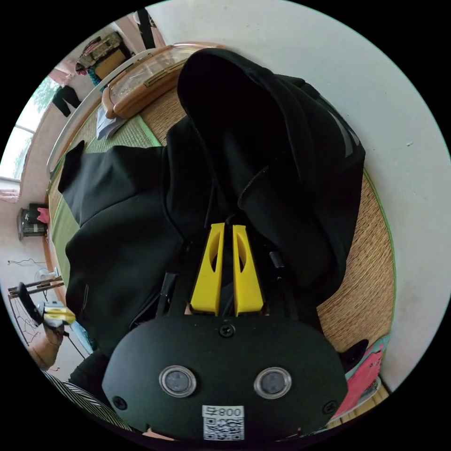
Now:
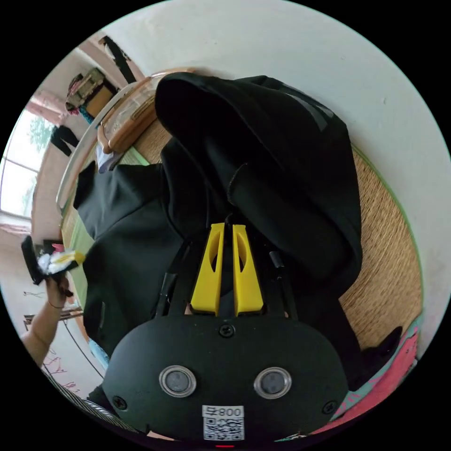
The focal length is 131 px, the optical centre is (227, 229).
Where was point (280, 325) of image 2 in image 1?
on the gripper
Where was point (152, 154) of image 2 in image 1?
[160, 127]
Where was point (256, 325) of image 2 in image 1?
on the gripper
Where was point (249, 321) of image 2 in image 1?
on the gripper
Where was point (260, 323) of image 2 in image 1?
on the gripper
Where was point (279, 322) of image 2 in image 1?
on the gripper
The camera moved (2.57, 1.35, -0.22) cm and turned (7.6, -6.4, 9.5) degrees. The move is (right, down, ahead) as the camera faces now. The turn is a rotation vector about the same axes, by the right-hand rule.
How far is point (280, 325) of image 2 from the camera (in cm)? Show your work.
Same point in image 1: it moves with the camera, so can't triangulate
Depth ≈ 4.5 cm
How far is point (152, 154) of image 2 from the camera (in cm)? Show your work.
Same point in image 1: (160, 127)
Lens distortion: too large to triangulate
Depth ≈ 22.5 cm
